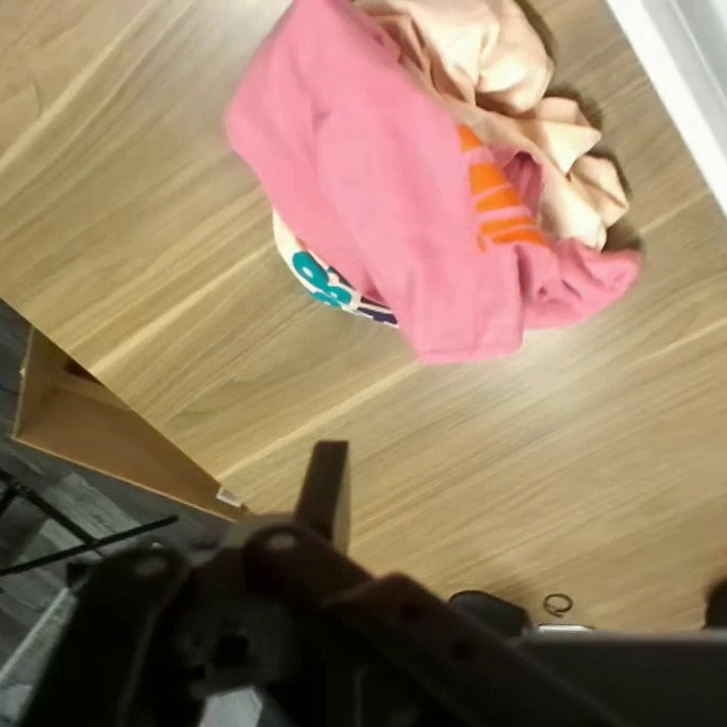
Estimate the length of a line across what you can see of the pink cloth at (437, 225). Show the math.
Physical span: about 27.5 cm
Opposite edges: (251, 62), (551, 326)
Span in pixels = sqrt((551 - 251)^2 + (326 - 62)^2) = 400 px
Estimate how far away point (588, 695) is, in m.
0.083
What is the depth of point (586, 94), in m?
0.504
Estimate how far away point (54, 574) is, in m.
2.339
